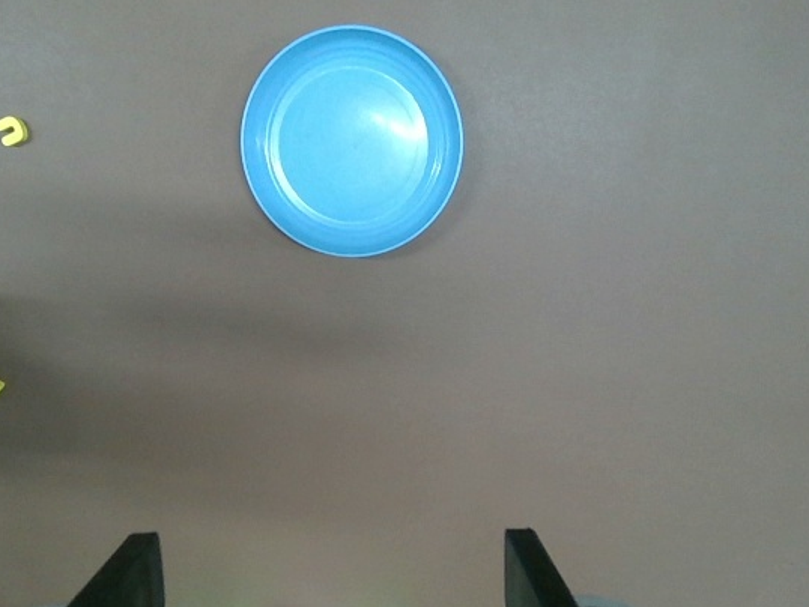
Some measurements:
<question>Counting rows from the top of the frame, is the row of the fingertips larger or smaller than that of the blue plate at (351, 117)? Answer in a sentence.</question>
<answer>The row number is larger for the fingertips.</answer>
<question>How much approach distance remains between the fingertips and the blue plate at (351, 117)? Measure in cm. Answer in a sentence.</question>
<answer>Moving straight along its axis, the tool tip reaches the level of the blue plate at (351, 117) after 38.6 cm.</answer>
